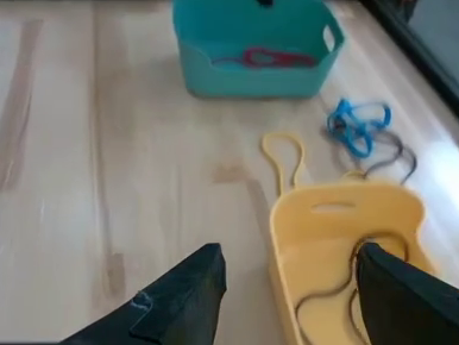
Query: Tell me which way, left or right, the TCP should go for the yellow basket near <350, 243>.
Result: Relative to the gripper, the yellow basket near <350, 243> is on the right.
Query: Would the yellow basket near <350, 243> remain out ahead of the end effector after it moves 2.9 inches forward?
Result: Yes
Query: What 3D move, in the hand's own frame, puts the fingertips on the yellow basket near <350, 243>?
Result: In the end effector's own frame, reaching the yellow basket near <350, 243> takes a move of 2.1 inches right, 2.9 inches down and 6.1 inches forward.
